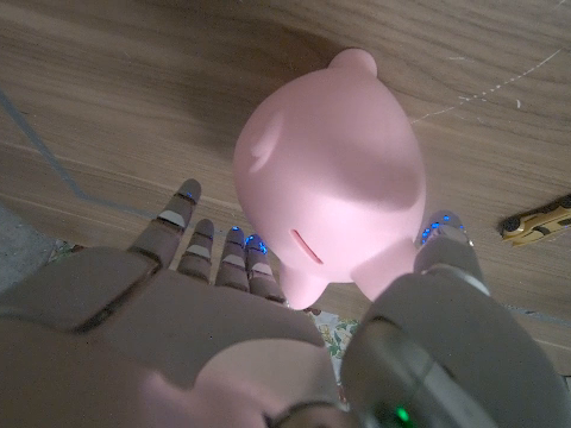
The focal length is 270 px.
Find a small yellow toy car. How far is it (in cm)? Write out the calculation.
Position in the image: (552, 216)
Endpoints: (548, 203), (558, 231)
Apparent size = sqrt((558 - 548)^2 + (231 - 203)^2) = 30 px
Actual size: about 2.6 cm
Distance = focal length * actual size / apparent size = 270 * 2.6 / 30 = 23.4 cm
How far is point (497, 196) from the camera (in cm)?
24.2
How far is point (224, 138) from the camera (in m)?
0.26
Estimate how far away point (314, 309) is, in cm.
62.9
